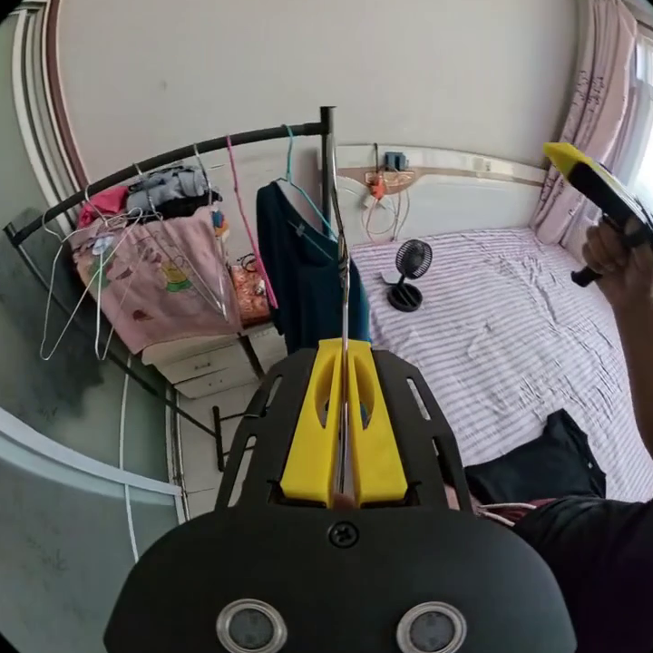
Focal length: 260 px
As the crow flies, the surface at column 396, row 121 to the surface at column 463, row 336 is 49.2 inches.
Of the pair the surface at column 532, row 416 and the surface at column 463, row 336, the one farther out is the surface at column 463, row 336.
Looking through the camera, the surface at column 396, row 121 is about 45.5 inches away.
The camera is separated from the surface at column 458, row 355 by 43.0 inches.
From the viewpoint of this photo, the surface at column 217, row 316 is 49.5 inches away.
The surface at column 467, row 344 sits 44.6 inches from the camera.
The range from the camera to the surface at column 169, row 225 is 36.8 inches.
